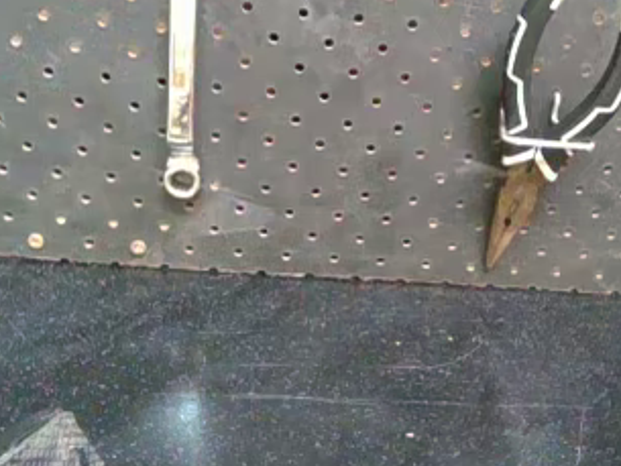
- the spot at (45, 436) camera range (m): 0.092
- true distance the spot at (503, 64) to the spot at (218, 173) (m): 0.153
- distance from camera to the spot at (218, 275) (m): 0.368
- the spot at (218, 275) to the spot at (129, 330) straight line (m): 0.059
